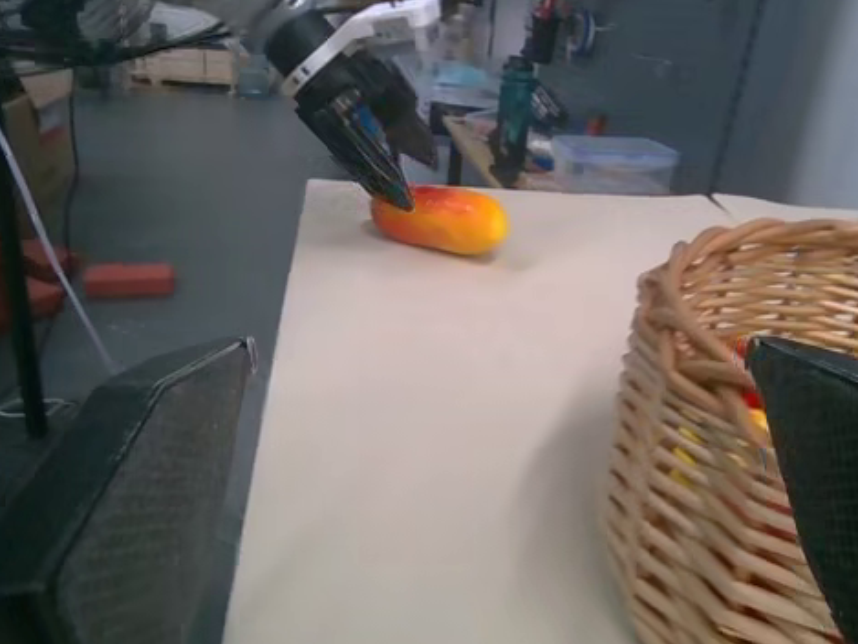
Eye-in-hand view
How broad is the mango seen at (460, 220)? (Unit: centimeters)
Around 4.2 centimetres, I'd say.
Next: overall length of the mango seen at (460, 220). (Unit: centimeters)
Best guess, 9.5 centimetres.
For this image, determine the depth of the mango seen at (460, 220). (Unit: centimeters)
47.5 centimetres or so.
